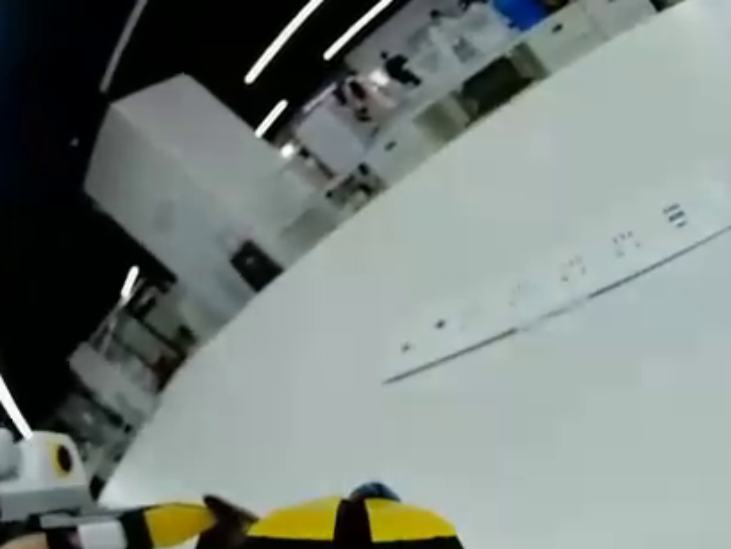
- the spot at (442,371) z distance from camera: 0.9ft
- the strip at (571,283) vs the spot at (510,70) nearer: The strip at (571,283)
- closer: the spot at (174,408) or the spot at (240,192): The spot at (174,408)
